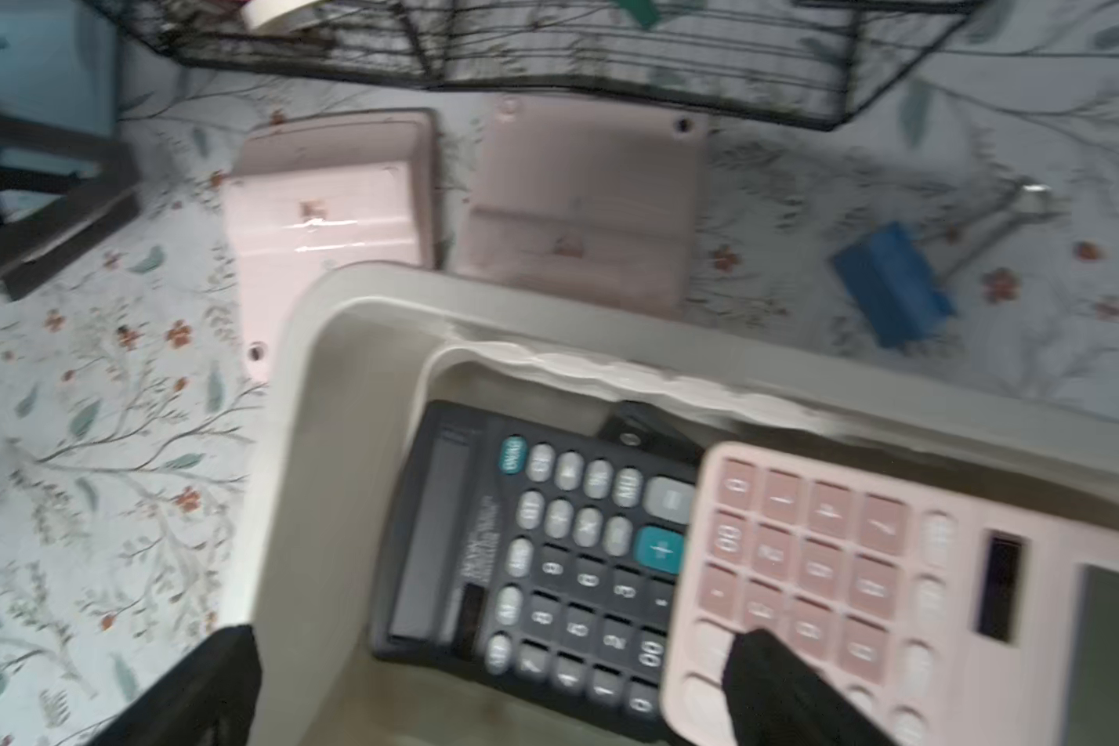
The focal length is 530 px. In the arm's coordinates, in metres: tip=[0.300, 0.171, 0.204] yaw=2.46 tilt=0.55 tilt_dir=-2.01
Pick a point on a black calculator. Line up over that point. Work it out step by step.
Black calculator: at (537, 519)
Spot straight below the gripper: (548, 492)
Offset right in the image: about -0.005 m
Offset up in the image: about -0.012 m
Image right, in the arm's axes = (cos(yaw), sin(yaw)) = (cos(2.46), sin(2.46)) = (-0.777, 0.630)
Image up, in the arm's axes = (-sin(yaw), cos(yaw)) = (-0.630, -0.777)
Move = offset right * image right + offset up * image up = -0.005 * (-0.777, 0.630) + (-0.012) * (-0.630, -0.777) = (0.011, 0.006) m
New position = tip + move = (0.300, 0.171) + (0.011, 0.006) = (0.311, 0.177) m
Length of the move = sqrt(0.011^2 + 0.006^2) = 0.013 m
Lined up before moving (within 0.02 m)? 0.013 < 0.02, so yes
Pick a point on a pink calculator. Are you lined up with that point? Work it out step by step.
Pink calculator: at (1033, 644)
Spot straight below the gripper: (548, 492)
Offset right in the image: about 0.160 m
Offset up in the image: about -0.030 m
Image right, in the arm's axes = (cos(yaw), sin(yaw)) = (cos(2.46), sin(2.46)) = (-0.777, 0.630)
Image up, in the arm's axes = (-sin(yaw), cos(yaw)) = (-0.630, -0.777)
Move = offset right * image right + offset up * image up = 0.160 * (-0.777, 0.630) + (-0.030) * (-0.630, -0.777) = (-0.105, 0.124) m
New position = tip + move = (0.300, 0.171) + (-0.105, 0.124) = (0.195, 0.295) m
Length of the move = sqrt((-0.105)^2 + 0.124^2) = 0.162 m
Lined up (within 0.02 m)? 0.162 >= 0.02, so no
